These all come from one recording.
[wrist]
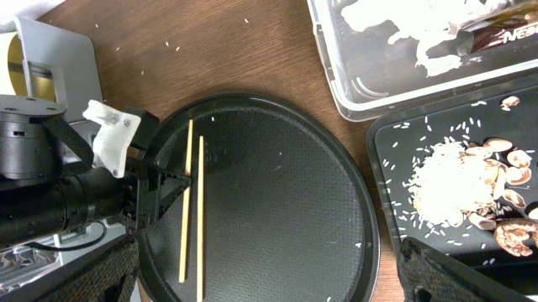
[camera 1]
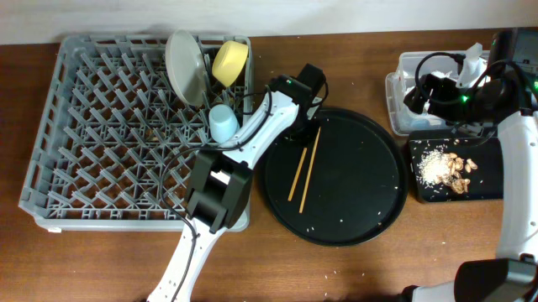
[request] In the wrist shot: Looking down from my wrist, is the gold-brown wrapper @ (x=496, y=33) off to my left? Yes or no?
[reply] no
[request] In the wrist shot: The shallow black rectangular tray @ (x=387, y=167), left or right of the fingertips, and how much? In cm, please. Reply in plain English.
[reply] Probably 13.4 centimeters to the right.
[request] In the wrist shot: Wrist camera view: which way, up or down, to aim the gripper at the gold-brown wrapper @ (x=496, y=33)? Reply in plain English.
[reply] Up in the wrist-cam view.
